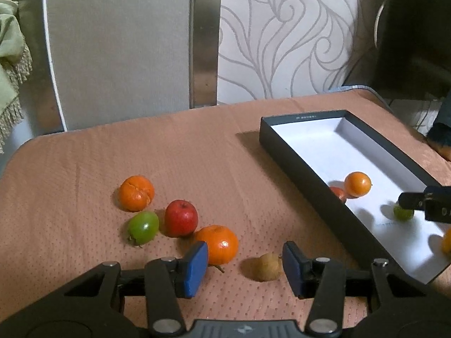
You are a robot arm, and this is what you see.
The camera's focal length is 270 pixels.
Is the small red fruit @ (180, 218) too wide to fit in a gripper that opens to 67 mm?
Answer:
no
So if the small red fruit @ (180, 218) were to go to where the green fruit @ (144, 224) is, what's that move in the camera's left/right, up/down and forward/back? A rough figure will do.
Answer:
left 33 mm, then down 6 mm, then back 7 mm
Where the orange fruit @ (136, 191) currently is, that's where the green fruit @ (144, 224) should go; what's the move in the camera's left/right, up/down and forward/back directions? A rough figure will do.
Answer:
left 20 mm, then up 31 mm, then forward 29 mm
